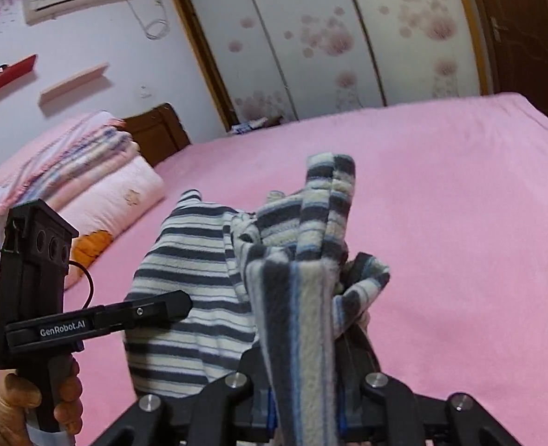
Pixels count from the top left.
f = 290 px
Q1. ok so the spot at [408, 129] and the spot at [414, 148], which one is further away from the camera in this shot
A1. the spot at [408, 129]

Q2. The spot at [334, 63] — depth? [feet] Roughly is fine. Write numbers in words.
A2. six feet

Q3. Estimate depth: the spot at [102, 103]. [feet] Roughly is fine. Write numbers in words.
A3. five feet

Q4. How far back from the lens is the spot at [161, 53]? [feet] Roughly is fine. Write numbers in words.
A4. six feet

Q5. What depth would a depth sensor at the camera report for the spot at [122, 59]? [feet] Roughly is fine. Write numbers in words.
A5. five feet

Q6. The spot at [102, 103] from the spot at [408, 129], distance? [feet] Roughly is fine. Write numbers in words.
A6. six feet

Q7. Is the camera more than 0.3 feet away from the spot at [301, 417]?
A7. no

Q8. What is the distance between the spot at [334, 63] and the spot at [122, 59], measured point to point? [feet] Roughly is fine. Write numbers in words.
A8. five feet

